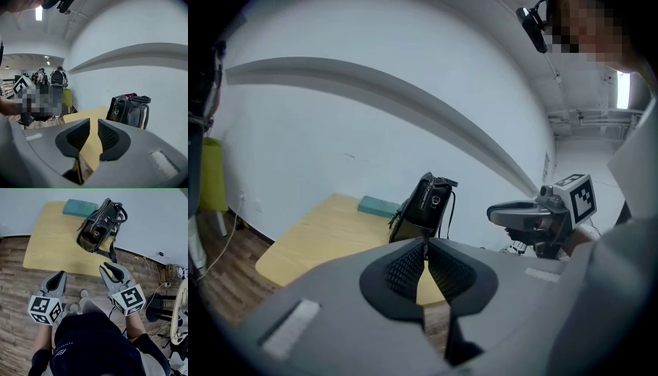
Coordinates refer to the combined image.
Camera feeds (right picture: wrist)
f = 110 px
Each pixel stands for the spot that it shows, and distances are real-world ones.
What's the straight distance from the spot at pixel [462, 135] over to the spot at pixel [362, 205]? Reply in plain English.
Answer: The vector from the spot at pixel [462, 135] to the spot at pixel [362, 205] has a length of 84.7 cm.
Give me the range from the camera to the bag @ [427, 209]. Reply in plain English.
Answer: Measured from the camera, the bag @ [427, 209] is 32.6 cm away.
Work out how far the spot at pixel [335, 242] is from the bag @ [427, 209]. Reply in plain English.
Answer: The spot at pixel [335, 242] and the bag @ [427, 209] are 31.3 cm apart.
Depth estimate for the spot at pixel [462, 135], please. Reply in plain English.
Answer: The spot at pixel [462, 135] sits 81.2 cm from the camera.
